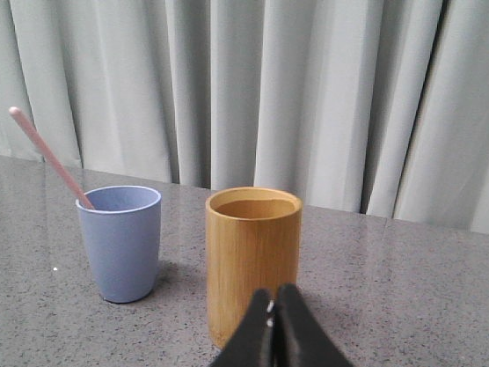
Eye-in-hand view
1. dist the blue cup at <121, 229> to the bamboo holder at <252, 222>?
14 cm
2. Along the viewing direction, how far away is the blue cup?
40 cm
3. How far is the bamboo holder from me, looking through this camera?
33 cm
4. If you measured the blue cup with a tape, what would you get along its longest side?
12 cm
